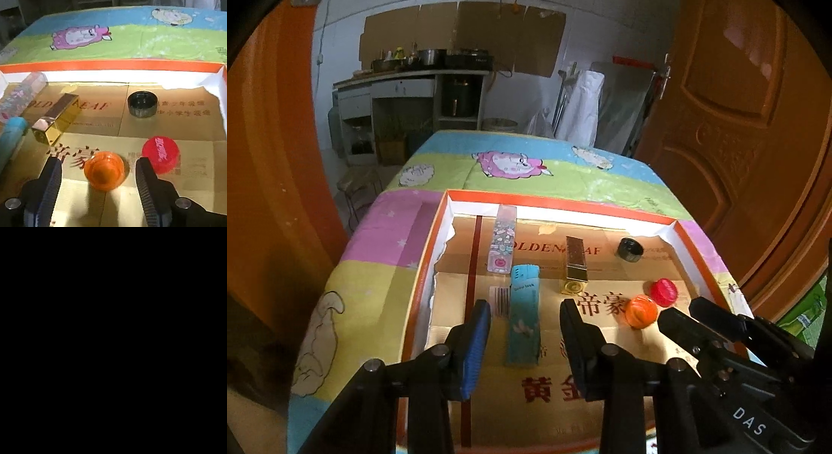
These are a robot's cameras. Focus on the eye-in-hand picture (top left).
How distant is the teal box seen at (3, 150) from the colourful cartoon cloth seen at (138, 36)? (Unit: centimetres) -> 28 centimetres.
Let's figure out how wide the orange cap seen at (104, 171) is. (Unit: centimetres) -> 3 centimetres.
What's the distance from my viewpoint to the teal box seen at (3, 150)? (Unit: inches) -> 7 inches.
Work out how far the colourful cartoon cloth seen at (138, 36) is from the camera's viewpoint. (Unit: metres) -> 0.35 metres.
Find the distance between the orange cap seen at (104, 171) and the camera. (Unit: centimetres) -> 16 centimetres.
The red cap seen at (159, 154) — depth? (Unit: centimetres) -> 16 centimetres.
